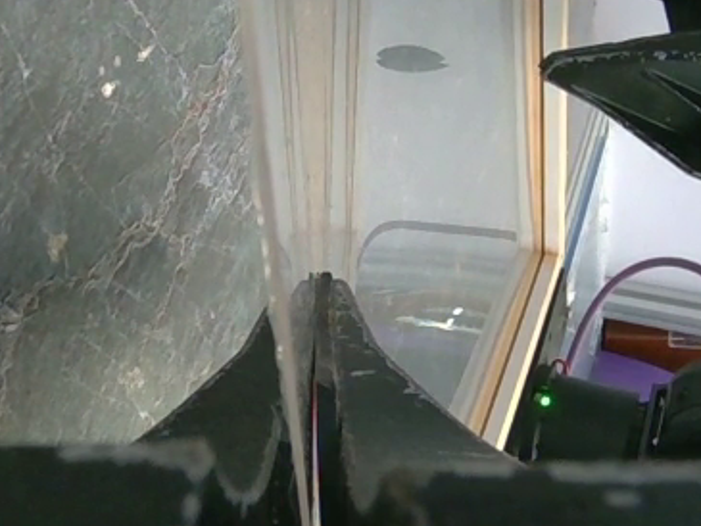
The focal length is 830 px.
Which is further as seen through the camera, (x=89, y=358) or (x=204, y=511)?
(x=89, y=358)

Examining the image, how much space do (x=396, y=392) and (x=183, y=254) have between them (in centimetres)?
7.6

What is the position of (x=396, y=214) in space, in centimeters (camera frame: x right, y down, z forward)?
(1.3, -1.5, 24.4)

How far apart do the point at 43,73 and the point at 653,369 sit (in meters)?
0.79

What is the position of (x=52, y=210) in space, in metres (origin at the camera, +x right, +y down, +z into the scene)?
(-0.045, -0.008, 0.125)

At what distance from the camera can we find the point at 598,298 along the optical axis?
741 mm

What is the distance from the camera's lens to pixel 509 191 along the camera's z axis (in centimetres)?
35.6

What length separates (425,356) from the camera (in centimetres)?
29.7

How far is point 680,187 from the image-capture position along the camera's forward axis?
74.4 cm

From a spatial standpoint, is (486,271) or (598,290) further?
(598,290)

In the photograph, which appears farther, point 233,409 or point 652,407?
point 652,407

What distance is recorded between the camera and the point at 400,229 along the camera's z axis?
0.25 m

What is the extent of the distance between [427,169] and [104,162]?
14.5 cm

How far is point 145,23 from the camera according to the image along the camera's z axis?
0.445 feet

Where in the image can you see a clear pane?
(265, 18)

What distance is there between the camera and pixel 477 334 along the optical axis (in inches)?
13.72

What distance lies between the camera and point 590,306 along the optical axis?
0.73 metres

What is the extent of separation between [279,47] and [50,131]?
0.06 m
